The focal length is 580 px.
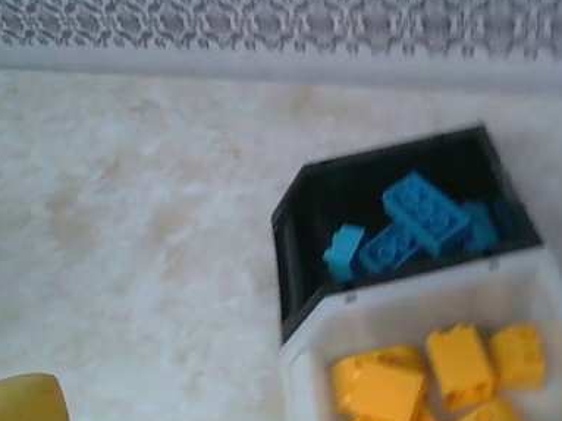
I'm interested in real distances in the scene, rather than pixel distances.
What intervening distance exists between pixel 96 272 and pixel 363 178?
0.26 m

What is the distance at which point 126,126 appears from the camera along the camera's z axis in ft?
2.20

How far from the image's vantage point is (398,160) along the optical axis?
43.0 cm

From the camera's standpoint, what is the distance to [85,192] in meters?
0.61

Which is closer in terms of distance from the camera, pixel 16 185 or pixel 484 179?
pixel 484 179

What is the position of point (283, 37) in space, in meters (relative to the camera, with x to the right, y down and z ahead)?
(0.004, -0.185, 0.613)

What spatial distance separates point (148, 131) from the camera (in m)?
0.65

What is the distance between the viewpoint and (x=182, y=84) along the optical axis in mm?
699

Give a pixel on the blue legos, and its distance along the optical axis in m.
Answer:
[414,214], 0.423 m

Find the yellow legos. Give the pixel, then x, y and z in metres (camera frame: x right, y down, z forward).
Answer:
(443,377), at (0.100, 0.103, 0.349)

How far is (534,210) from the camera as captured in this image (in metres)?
0.45

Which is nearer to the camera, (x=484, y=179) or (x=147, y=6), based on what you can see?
(x=484, y=179)

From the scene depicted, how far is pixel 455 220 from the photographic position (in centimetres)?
40.7

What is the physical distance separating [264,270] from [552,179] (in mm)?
254

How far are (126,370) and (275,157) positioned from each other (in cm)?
23.5

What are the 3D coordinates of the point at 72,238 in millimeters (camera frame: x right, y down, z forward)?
(-195, 26, 571)

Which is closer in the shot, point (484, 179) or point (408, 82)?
point (484, 179)

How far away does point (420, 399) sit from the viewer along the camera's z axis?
0.34 m

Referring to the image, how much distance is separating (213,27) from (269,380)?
1.302ft
